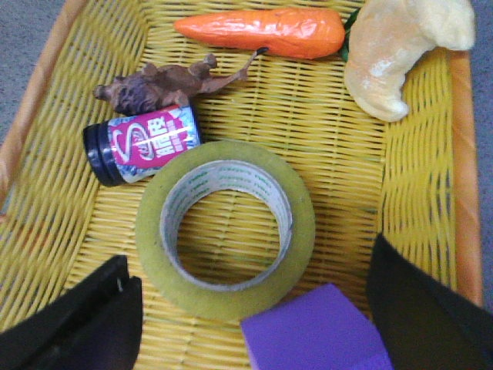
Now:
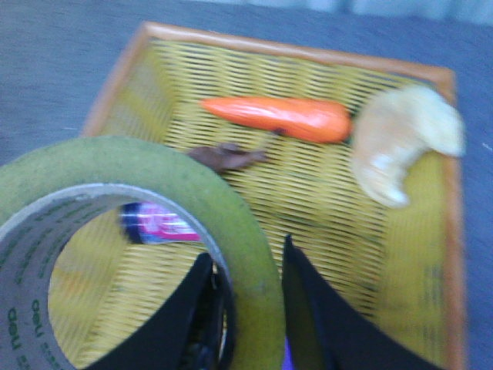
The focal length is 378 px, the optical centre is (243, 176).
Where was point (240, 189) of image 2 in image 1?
[222, 118]
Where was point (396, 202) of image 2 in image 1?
[396, 114]
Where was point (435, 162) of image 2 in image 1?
[442, 61]
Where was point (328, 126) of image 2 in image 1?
[320, 37]
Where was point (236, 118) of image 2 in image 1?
[214, 38]
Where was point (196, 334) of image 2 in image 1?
on the gripper
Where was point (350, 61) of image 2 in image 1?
out of view
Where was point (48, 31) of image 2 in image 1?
out of view
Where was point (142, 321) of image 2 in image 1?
hidden
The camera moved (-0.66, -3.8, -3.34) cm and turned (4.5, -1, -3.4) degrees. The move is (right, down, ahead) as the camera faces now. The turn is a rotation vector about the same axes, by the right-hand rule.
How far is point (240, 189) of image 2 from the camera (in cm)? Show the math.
Match in image 1: (222, 118)
Lens distortion: small
With the camera's turn undone = (222, 118) rotated by (-4.5, 1, 3.4) degrees = (231, 147)
Disparity in y = 147 - 189 = -42 px
Pixels from centre = 147 - 176 = -29 px
Depth = (focal length * move down - pixels from centre * move ahead) / disparity = (378 * (-3.8) - (-29) * (-3.34)) / (-42) = (-1436.4 - 96.86) / (-42) = -1533.26 / (-42) = 36.5 cm
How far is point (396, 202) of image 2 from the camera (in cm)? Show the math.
Match in image 1: (396, 114)
Lens distortion: small
With the camera's turn undone = (396, 114) rotated by (-4.5, 1, 3.4) degrees = (405, 153)
Disparity in y = 153 - 202 = -49 px
Pixels from centre = 153 - 176 = -23 px
Depth = (focal length * move down - pixels from centre * move ahead) / disparity = (378 * (-3.8) - (-23) * (-3.34)) / (-49) = (-1436.4 - 76.82) / (-49) = -1513.22 / (-49) = 30.9 cm
